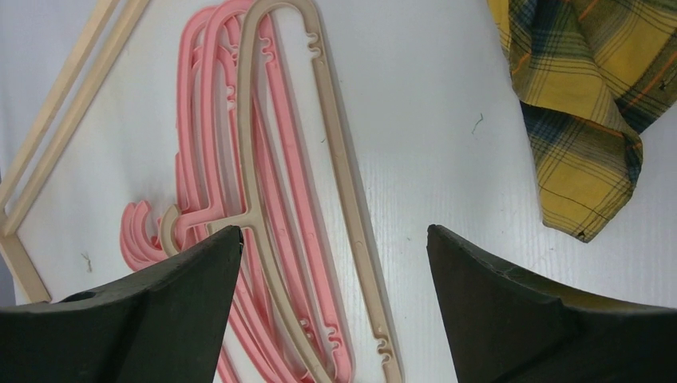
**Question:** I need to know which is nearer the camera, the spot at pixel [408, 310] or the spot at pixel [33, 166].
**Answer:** The spot at pixel [408, 310]

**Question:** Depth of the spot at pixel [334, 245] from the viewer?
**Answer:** 13.1in

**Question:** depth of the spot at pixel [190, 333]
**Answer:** 3.8in

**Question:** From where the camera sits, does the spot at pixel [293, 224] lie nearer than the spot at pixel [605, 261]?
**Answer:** No

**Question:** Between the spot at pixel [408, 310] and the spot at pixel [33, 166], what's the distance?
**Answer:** 21.5in

